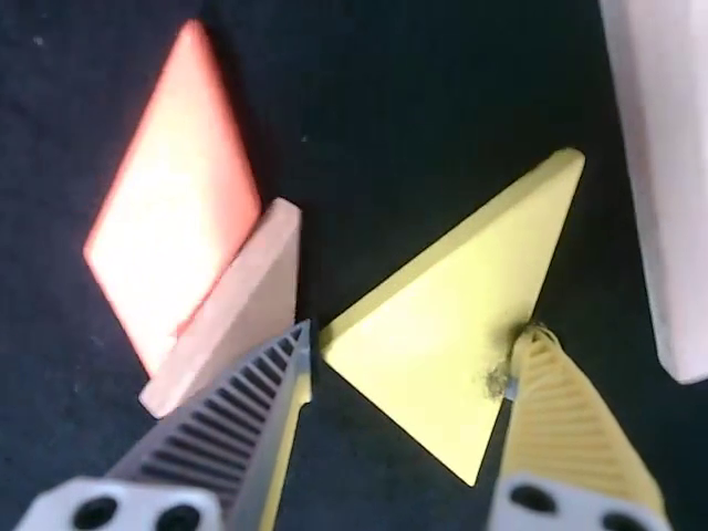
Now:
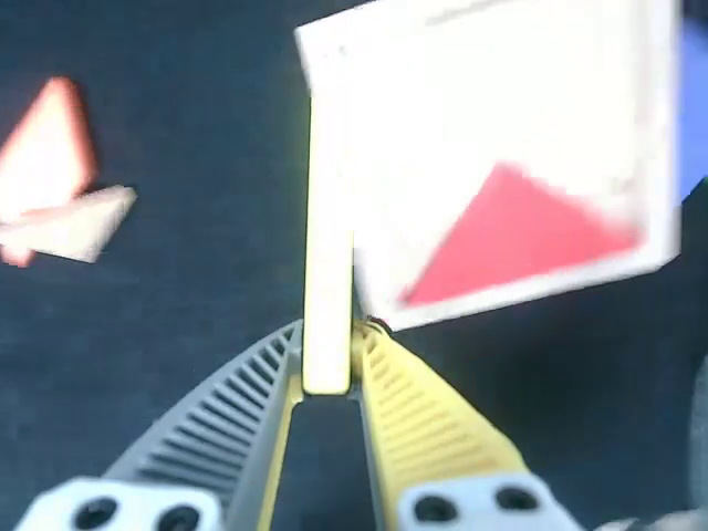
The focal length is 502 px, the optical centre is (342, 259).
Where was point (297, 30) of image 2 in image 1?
out of view
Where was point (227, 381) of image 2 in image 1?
on the gripper
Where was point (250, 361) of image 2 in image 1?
on the gripper
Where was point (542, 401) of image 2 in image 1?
out of view
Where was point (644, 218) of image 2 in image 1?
out of view
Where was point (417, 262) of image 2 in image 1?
out of view
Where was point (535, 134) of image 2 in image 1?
out of view
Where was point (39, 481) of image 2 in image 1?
out of view
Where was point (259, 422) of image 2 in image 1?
on the gripper
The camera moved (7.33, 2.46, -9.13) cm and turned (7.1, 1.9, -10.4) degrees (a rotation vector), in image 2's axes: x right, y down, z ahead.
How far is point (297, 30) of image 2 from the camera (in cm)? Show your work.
In image 1: out of view, so can't triangulate
Depth by eye ≈ 16.7 cm
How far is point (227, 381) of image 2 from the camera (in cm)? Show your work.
In image 1: it moves with the camera, so can't triangulate
Depth by eye ≈ 10.3 cm
